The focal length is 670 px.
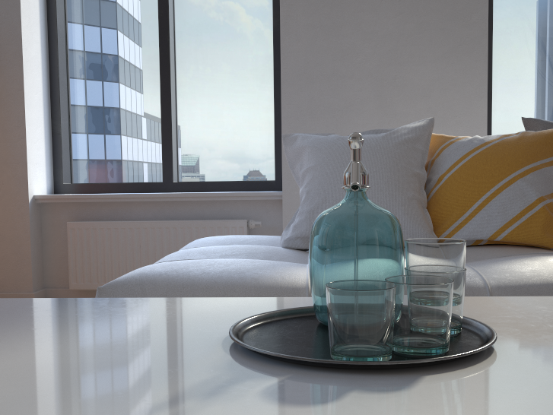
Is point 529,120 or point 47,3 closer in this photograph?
point 529,120

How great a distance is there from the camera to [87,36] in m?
3.87

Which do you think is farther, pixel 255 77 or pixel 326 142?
pixel 255 77

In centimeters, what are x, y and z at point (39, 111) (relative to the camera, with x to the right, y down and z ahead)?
(-127, -51, 362)

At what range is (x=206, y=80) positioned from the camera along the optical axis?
3.84 m

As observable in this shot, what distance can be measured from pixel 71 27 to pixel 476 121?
229 centimetres

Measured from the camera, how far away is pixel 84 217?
11.8 ft

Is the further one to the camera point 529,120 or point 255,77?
point 255,77

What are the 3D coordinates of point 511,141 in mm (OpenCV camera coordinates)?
(760, -212, 2201)

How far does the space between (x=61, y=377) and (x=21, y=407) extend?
0.31ft

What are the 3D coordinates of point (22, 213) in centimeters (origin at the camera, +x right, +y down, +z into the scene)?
(-130, 3, 345)

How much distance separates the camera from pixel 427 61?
10.9 feet

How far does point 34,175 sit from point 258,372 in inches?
122

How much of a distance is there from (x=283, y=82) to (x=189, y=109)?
73cm

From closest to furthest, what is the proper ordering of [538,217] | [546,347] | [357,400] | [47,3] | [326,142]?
[357,400]
[546,347]
[538,217]
[326,142]
[47,3]

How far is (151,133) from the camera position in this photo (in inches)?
152

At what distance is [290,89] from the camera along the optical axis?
335 cm

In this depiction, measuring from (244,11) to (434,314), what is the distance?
3326mm

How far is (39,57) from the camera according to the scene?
11.9 ft

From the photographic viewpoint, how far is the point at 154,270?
5.45 ft

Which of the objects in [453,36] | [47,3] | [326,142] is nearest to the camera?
[326,142]

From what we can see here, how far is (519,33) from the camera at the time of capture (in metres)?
3.74

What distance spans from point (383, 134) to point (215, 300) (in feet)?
4.25
